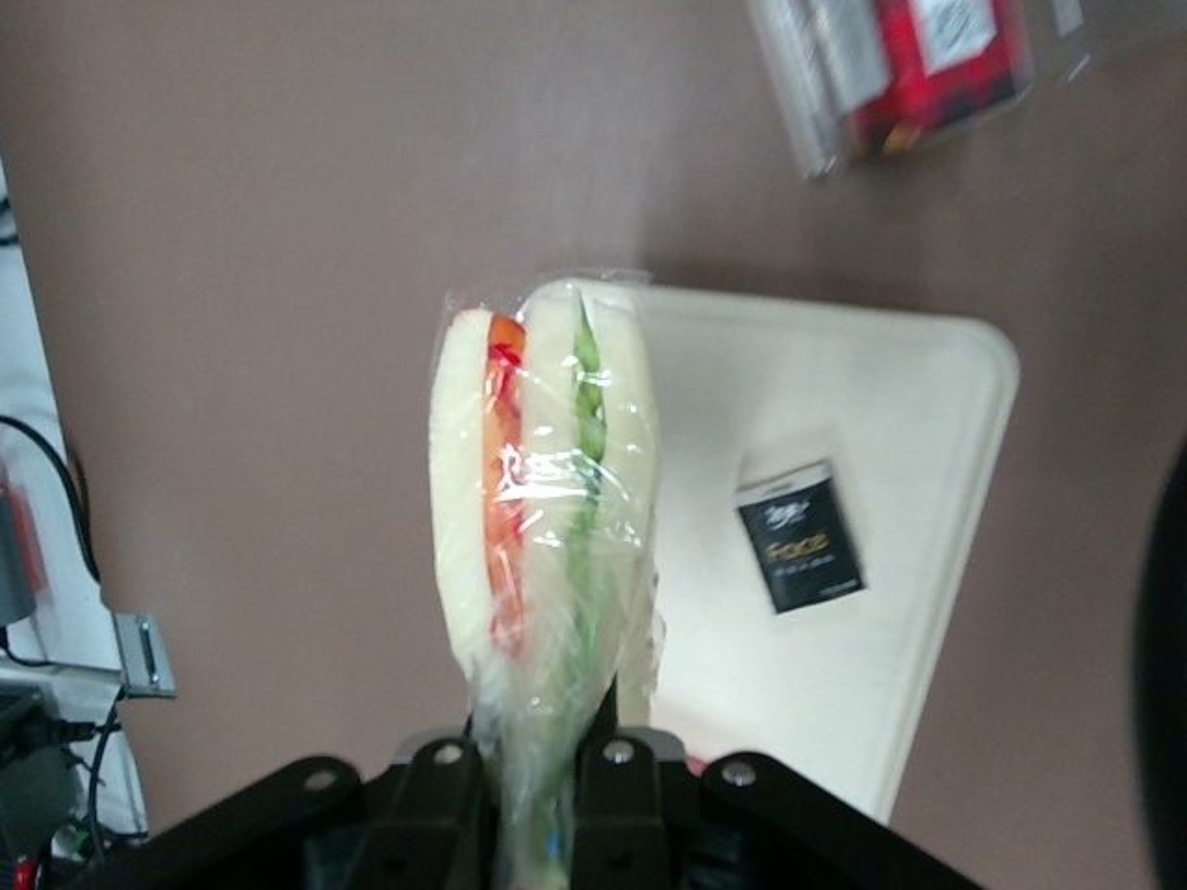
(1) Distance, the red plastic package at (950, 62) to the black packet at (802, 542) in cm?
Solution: 23.7
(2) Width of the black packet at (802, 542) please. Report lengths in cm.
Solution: 5.1
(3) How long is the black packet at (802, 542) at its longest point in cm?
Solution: 7.3
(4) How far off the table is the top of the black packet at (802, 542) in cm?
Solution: 2.8
